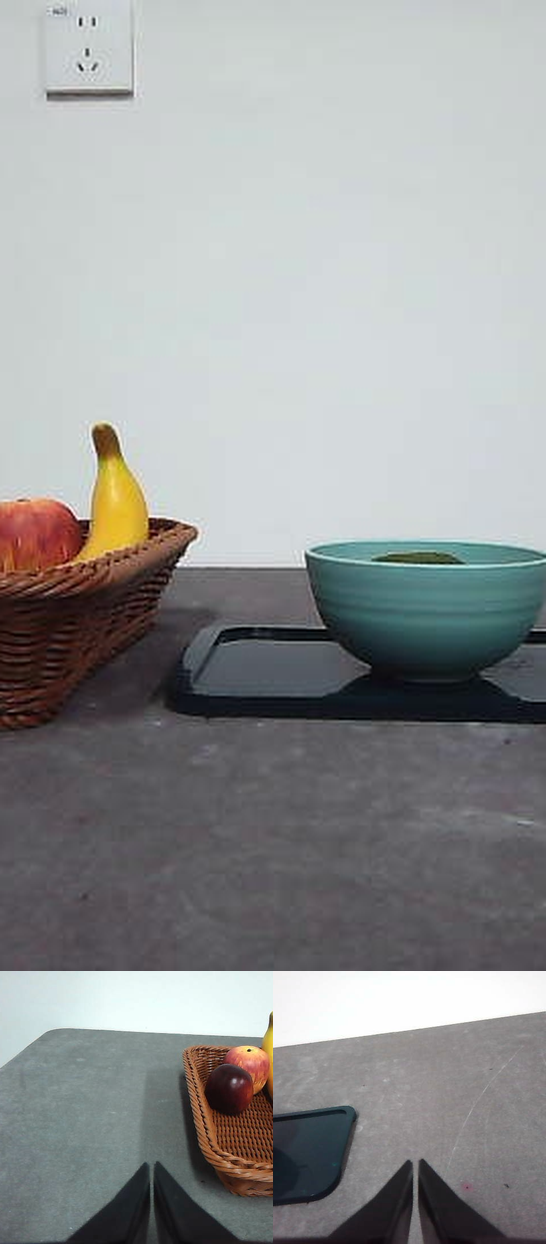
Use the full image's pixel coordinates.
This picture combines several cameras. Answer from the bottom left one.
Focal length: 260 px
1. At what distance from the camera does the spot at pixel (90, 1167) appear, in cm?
roughly 27.9 centimeters
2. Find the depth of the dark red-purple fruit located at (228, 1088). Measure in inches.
roughly 12.7 inches
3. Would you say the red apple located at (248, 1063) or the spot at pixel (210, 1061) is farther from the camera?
the spot at pixel (210, 1061)
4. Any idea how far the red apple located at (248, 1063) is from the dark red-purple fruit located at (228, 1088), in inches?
roughly 2.6 inches
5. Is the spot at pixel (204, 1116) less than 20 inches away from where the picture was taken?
yes
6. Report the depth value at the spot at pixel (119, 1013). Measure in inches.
roughly 26.4 inches
